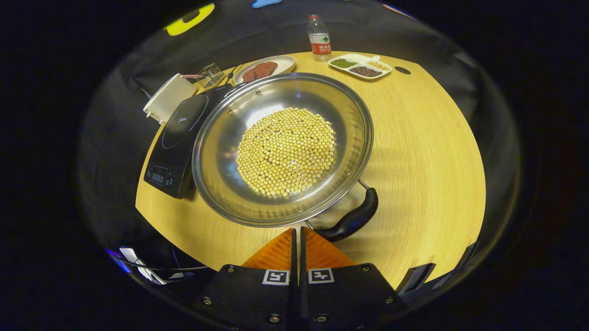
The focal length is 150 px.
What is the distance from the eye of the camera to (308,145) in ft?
0.707

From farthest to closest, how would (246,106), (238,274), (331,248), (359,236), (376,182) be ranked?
(246,106)
(376,182)
(359,236)
(331,248)
(238,274)

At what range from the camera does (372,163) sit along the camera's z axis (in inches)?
8.40

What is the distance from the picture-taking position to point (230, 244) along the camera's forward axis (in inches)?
8.60

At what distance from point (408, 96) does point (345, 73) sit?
184 millimetres

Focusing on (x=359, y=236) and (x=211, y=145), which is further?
(x=211, y=145)

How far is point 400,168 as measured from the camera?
197mm

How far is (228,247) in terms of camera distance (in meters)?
0.218

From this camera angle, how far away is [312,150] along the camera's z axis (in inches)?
8.33

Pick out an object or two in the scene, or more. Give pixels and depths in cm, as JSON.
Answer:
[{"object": "steel pot", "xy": [282, 149], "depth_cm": 22.4}]

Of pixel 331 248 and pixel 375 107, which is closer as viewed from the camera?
pixel 331 248

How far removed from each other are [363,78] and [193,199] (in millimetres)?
529

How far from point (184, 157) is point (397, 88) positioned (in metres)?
0.522

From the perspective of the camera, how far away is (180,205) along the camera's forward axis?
0.280 meters

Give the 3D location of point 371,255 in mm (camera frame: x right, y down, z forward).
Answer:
(112, 144, 161)

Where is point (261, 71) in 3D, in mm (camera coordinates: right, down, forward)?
(-105, -343, 354)

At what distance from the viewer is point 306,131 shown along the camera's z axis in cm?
22.4

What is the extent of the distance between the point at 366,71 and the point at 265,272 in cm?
47.0
